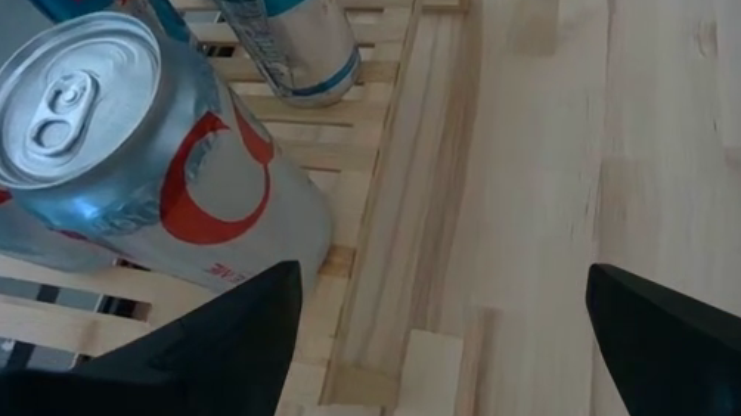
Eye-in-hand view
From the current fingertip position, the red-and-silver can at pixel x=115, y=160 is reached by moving three inches left, one inch up and one inch forward.
